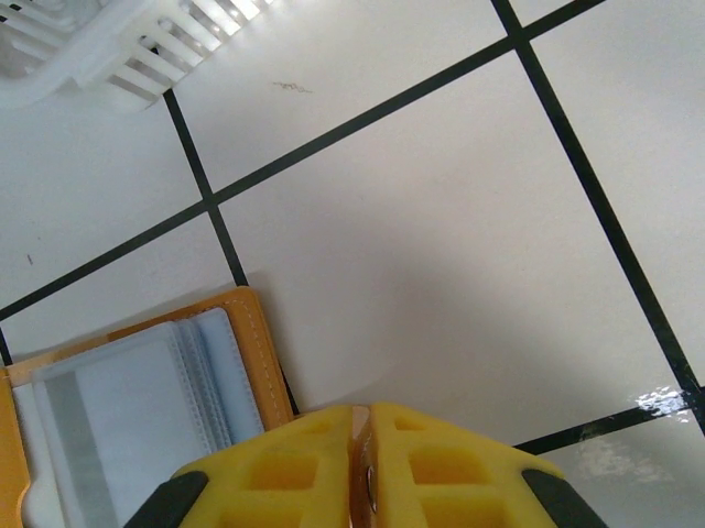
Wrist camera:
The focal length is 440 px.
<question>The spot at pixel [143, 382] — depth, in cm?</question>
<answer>approx. 14.2cm</answer>
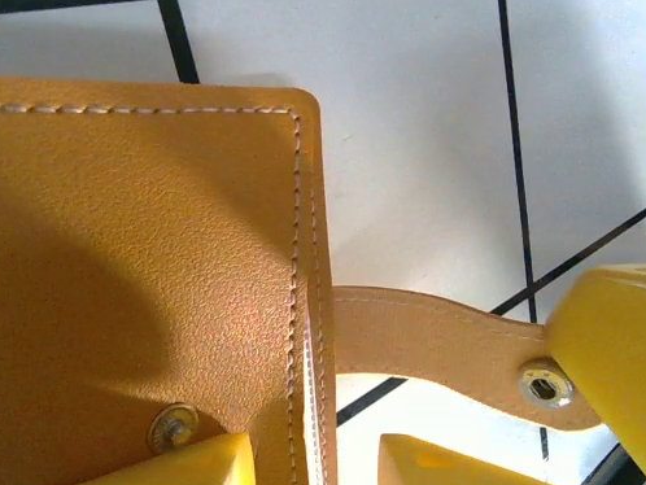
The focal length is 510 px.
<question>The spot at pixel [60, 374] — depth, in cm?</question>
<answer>approx. 7.2cm</answer>
